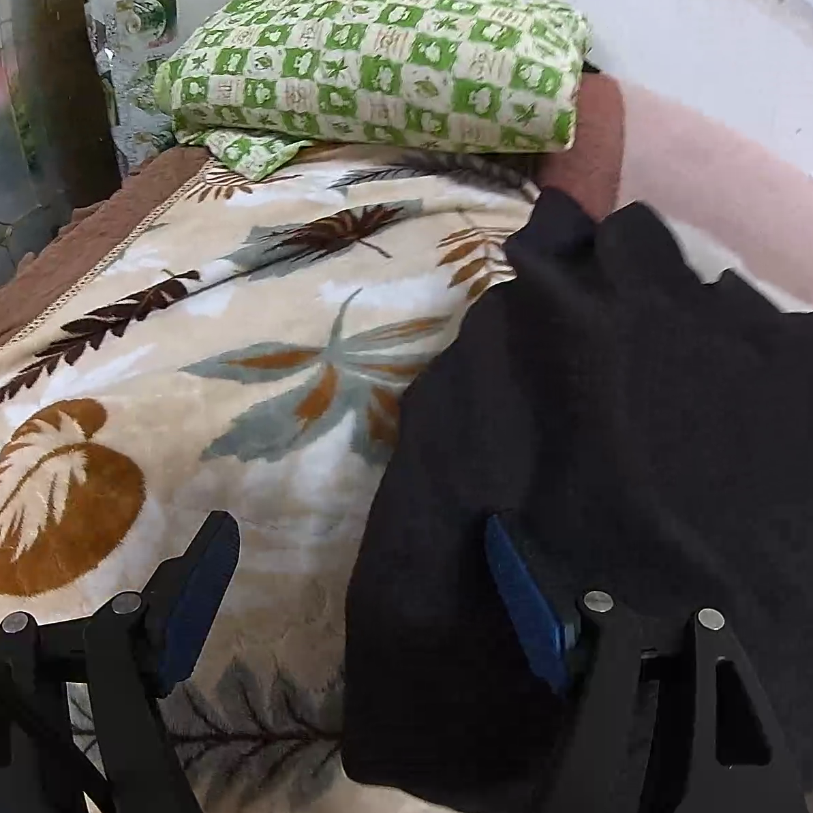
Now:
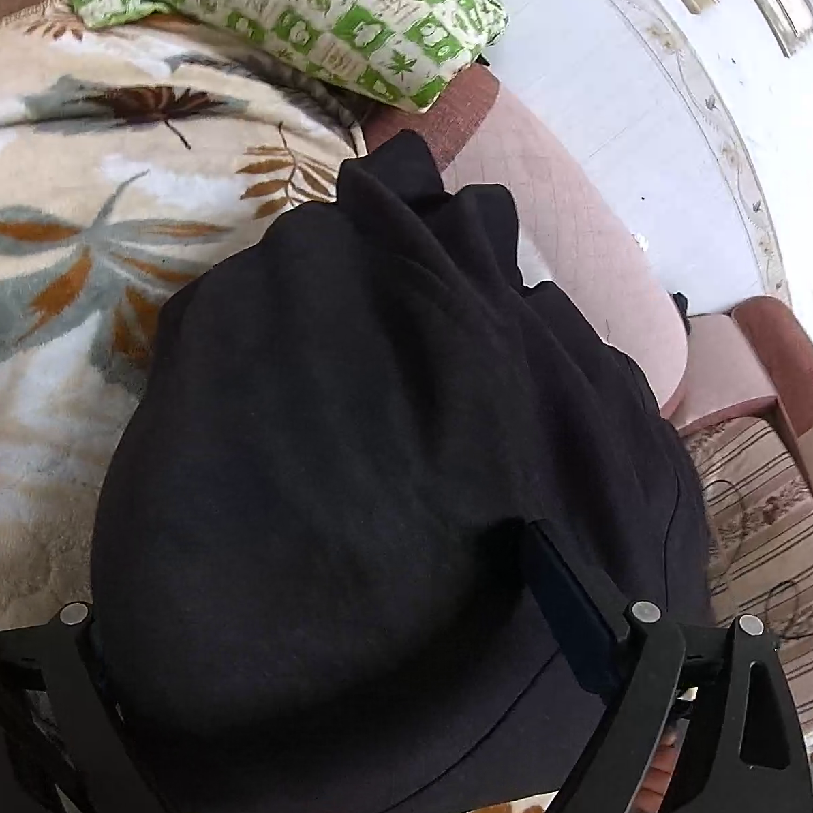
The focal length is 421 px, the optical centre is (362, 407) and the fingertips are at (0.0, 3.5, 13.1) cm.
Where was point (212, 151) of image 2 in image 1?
[410, 254]
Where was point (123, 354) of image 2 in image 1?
[379, 440]
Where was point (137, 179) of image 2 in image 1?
[354, 297]
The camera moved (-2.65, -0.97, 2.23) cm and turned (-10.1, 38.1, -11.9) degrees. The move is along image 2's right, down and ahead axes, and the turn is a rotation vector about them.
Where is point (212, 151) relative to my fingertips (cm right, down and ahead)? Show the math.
In image 1: (410, 254)
Lens distortion: too large to triangulate
Depth by eye ≈ 23.8 cm
Right of the camera ≈ -10.4 cm
Down from the camera ≈ -17.7 cm
Offset = (right, down, depth) − fingertips = (-10.4, -17.7, 23.8) − (0.0, 3.5, 13.1) = (-10.4, -21.2, 10.7) cm
Between the fingers? no
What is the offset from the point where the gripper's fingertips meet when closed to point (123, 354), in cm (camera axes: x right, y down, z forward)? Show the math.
In image 1: (379, 440)
Lens distortion: too large to triangulate
Depth by eye ≈ 14.2 cm
Right of the camera ≈ -9.2 cm
Down from the camera ≈ -2.0 cm
Offset = (right, down, depth) − fingertips = (-9.2, -2.0, 14.2) − (0.0, 3.5, 13.1) = (-9.2, -5.5, 1.1) cm
Between the fingers? no
